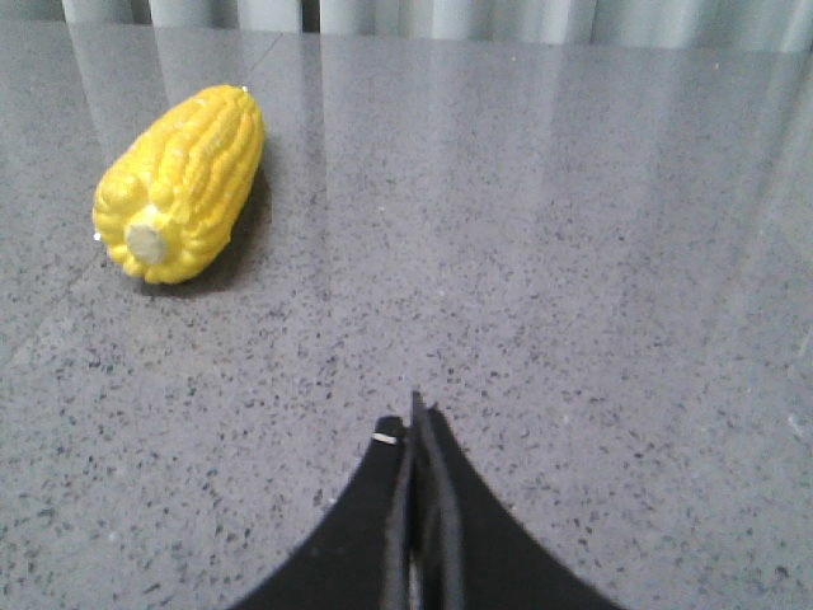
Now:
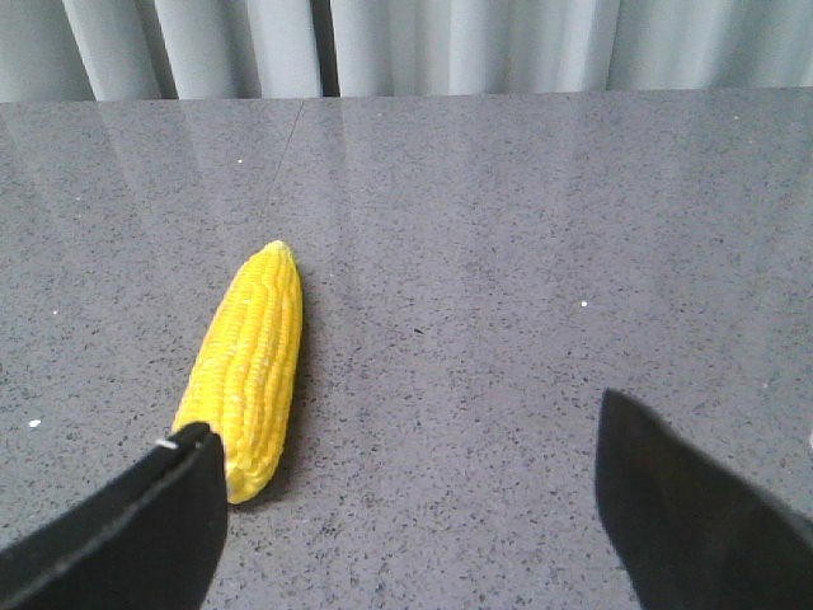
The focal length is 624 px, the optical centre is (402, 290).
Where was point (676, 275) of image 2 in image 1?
[664, 157]
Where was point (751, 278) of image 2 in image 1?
[741, 162]
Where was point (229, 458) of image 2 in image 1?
[164, 205]
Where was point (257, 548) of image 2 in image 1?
[190, 325]
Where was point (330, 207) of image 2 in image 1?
[303, 98]
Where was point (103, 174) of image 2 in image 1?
[63, 65]
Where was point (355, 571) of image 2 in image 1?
[304, 346]
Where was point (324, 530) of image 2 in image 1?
[271, 314]
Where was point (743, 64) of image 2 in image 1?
[723, 29]
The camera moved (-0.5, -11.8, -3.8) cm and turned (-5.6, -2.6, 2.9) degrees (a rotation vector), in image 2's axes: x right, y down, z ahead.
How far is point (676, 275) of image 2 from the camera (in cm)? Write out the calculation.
Same point in image 1: (664, 157)
Lens distortion: small
With the camera's turn undone = (664, 157) rotated by (5.6, 2.6, -2.9) degrees = (697, 74)
Disparity in y = 74 − 275 = -201 px
Pixels from centre = 74 − 290 = -216 px
Depth = (focal length × move down − pixels from centre × move ahead) ÷ disparity = (624 × (-11.8) − (-216) × (-3.8)) ÷ (-201) = (-7363.2 − 820.8) ÷ (-201) = -8184 ÷ (-201) = 40.7 cm
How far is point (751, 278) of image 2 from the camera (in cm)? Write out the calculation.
Same point in image 1: (741, 162)
Lens distortion: small
With the camera's turn undone = (741, 162) rotated by (5.6, 2.6, -2.9) degrees = (780, 74)
Disparity in y = 74 − 278 = -204 px
Pixels from centre = 74 − 290 = -216 px
Depth = (focal length × move down − pixels from centre × move ahead) ÷ disparity = (624 × (-11.8) − (-216) × (-3.8)) ÷ (-204) = (-7363.2 − 820.8) ÷ (-204) = -8184 ÷ (-204) = 40.1 cm
